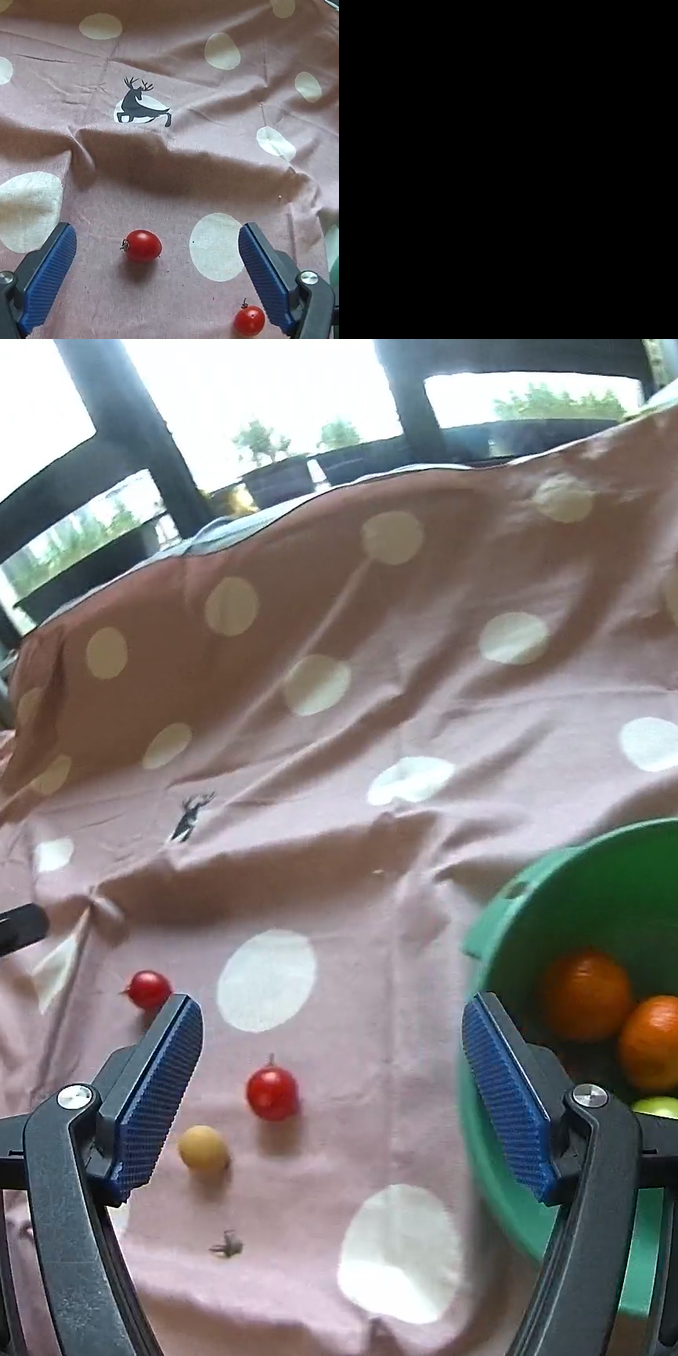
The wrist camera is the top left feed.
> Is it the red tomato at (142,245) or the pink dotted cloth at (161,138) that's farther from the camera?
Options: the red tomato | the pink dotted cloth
the pink dotted cloth
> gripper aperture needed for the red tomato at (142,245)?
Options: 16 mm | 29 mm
29 mm
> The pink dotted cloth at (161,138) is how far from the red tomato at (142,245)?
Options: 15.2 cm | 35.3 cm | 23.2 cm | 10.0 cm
10.0 cm
